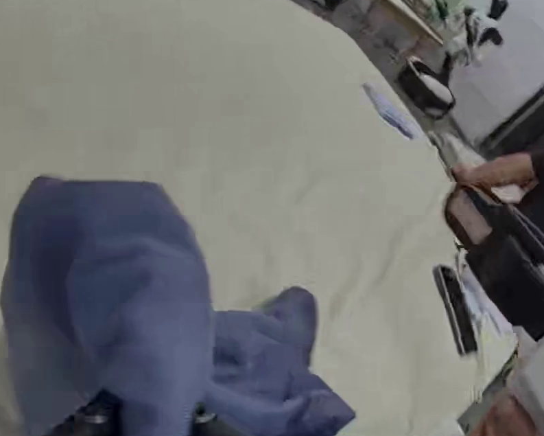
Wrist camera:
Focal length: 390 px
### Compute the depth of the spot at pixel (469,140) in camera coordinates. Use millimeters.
Around 4441 mm

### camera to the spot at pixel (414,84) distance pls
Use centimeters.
Around 387.2 cm

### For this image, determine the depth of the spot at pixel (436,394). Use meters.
Around 0.503 m

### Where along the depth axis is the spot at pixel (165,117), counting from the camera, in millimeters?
Around 435 mm

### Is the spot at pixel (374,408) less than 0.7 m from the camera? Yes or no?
Yes

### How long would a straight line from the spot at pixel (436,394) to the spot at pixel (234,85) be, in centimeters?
Around 54.0 cm

